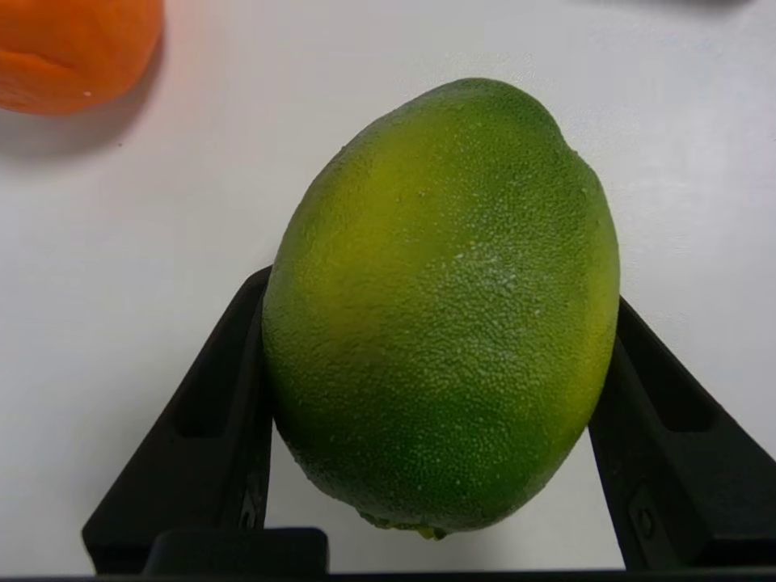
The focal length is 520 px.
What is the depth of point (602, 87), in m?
0.16
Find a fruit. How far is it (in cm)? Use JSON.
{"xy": [440, 304], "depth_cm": 8.0}
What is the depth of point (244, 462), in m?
0.08
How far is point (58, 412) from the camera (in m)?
0.18
